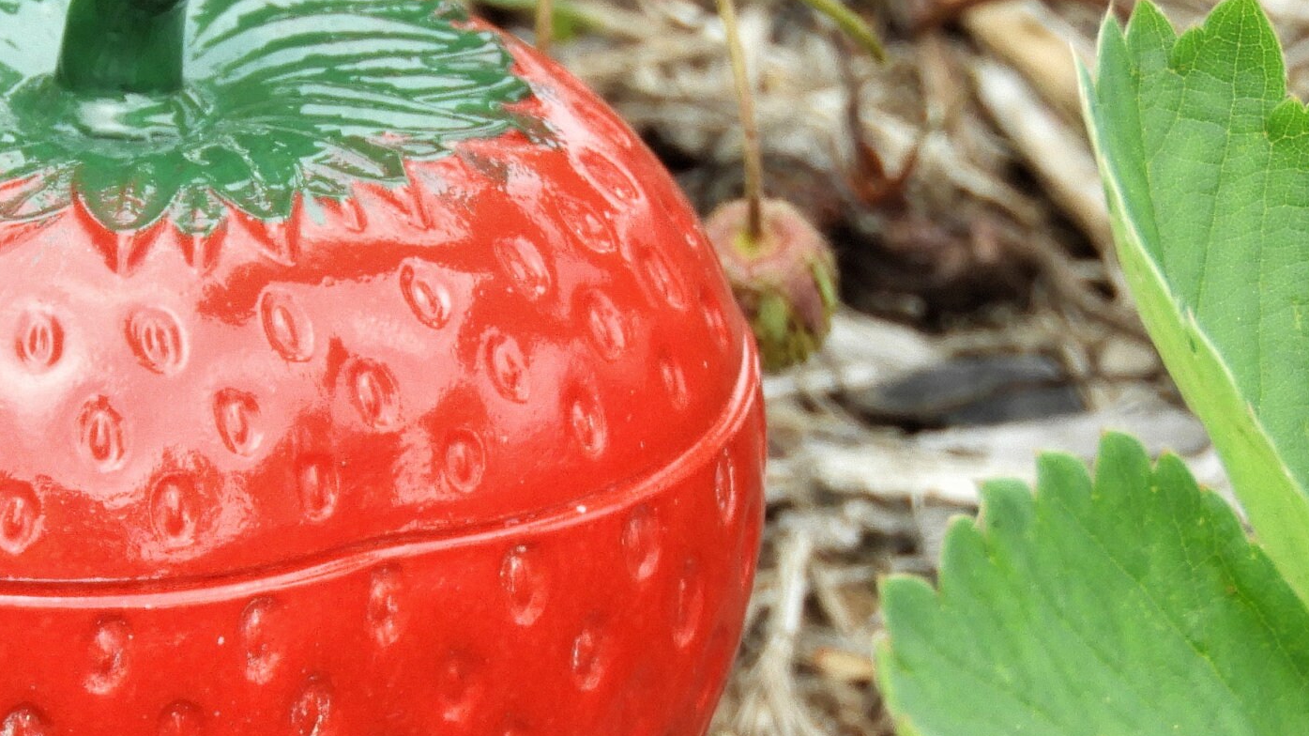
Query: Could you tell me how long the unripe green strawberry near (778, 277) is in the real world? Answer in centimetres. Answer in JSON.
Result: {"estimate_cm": 1.9}
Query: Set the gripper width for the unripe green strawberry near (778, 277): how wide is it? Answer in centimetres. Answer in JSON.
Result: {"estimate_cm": 1.2}
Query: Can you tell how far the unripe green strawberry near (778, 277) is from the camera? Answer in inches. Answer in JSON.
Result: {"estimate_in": 20.4}
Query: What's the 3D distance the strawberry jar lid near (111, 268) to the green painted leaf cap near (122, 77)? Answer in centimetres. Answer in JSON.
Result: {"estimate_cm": 2.9}
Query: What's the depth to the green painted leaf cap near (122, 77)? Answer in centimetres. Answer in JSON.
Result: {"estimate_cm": 45.4}
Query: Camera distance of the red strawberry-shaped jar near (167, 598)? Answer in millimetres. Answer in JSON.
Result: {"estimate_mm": 427}
